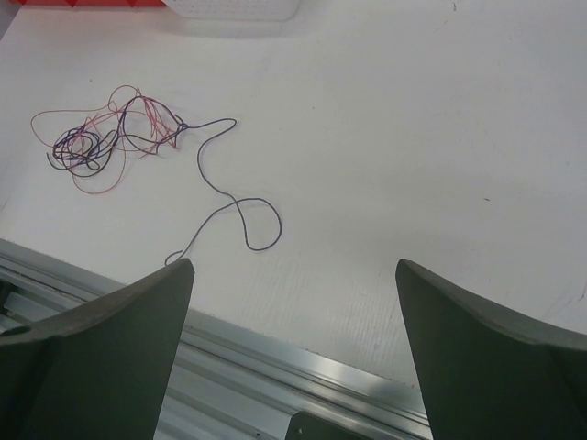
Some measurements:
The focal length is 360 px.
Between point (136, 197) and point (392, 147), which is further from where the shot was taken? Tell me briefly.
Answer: Seen from the camera, of point (392, 147) and point (136, 197) the further one is point (136, 197).
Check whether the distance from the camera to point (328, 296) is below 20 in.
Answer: yes
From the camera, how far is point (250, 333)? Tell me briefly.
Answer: From the lens, point (250, 333) is about 14.0 in away.
